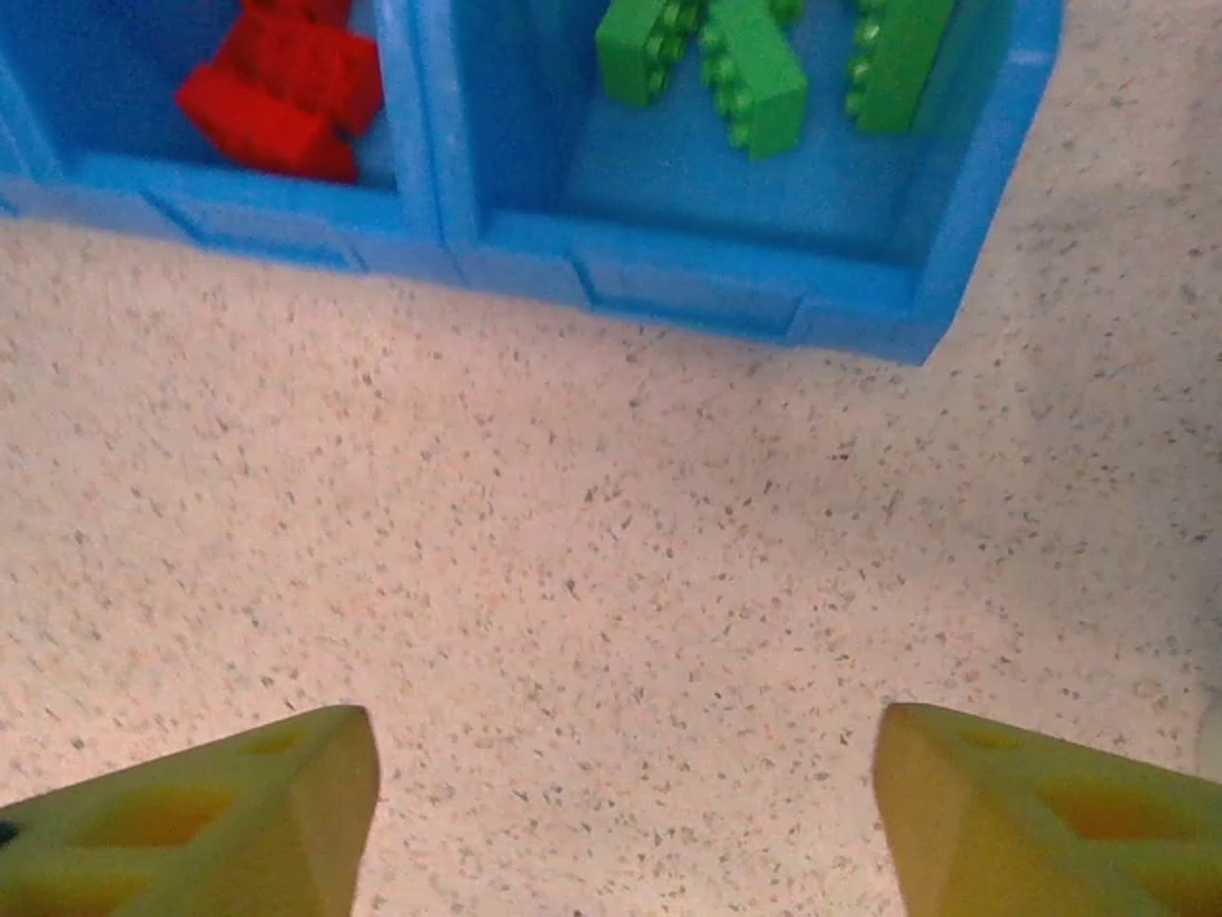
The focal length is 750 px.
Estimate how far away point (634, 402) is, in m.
0.269
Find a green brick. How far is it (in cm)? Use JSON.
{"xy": [642, 33], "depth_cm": 27.0}
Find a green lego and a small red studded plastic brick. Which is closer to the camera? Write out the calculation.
Green lego: pixel (898, 37), depth ~ 24.2 cm
Small red studded plastic brick: pixel (252, 125), depth ~ 27.9 cm
Depths: 24.2 < 27.9
Closer: green lego
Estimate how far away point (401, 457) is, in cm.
27.3
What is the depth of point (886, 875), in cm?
21.9
